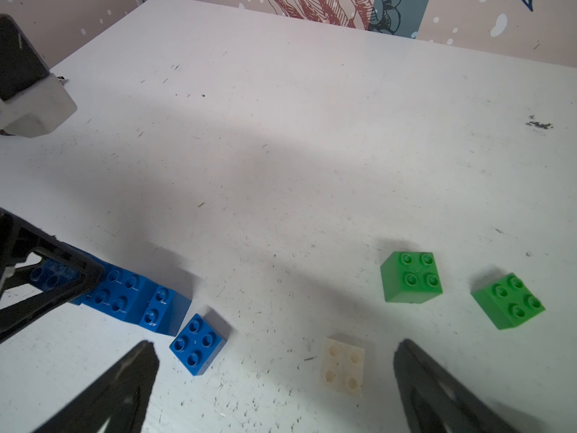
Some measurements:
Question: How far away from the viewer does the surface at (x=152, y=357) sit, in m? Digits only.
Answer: 0.092

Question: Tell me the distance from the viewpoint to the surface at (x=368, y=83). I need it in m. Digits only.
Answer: 0.378

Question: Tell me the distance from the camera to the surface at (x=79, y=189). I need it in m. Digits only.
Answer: 0.296

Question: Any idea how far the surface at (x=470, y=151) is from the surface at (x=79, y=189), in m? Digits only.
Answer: 0.493

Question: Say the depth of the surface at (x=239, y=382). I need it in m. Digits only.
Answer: 0.201

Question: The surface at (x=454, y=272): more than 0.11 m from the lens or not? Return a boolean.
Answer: true

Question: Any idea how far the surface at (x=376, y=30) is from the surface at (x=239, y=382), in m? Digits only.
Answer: 0.569

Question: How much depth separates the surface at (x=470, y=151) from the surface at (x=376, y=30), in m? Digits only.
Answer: 0.157

